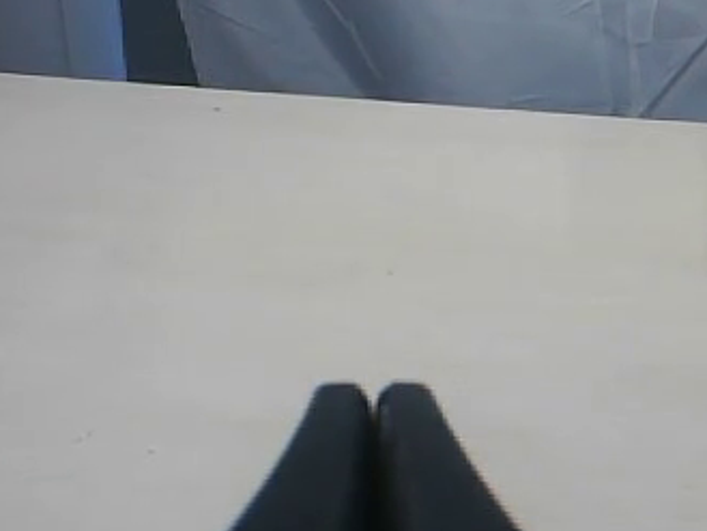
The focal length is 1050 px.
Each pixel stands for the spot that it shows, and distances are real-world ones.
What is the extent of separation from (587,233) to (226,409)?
0.734ft

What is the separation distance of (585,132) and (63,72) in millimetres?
648

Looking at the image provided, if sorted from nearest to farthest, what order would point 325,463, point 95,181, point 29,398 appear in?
1. point 325,463
2. point 29,398
3. point 95,181

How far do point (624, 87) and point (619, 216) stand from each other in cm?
29.8

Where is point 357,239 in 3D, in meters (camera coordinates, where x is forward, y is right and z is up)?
(0.539, 0.002, 0.013)

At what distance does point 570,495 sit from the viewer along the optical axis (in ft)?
1.287

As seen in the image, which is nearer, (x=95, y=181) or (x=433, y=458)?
(x=433, y=458)

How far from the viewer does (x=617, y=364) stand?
0.457 m

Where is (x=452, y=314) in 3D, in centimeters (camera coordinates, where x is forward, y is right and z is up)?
(48.5, 4.5, -2.2)

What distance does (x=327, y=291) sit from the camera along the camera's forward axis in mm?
499

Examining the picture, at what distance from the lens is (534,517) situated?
0.383 m

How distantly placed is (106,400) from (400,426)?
13.57 inches

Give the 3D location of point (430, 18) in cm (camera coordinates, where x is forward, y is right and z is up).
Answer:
(85.3, 6.4, 20.3)

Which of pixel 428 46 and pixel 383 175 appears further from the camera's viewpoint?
pixel 428 46

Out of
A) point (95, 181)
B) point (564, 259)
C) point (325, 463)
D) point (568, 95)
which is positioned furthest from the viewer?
point (568, 95)

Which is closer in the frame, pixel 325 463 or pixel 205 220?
pixel 325 463

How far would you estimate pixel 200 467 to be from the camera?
40.1cm

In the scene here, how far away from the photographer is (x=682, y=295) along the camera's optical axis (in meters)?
0.501

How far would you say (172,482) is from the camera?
1.294ft

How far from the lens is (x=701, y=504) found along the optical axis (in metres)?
0.390

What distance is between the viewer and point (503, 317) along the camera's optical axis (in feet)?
1.587

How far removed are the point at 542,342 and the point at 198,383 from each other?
0.492 ft

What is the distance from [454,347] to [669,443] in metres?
0.098
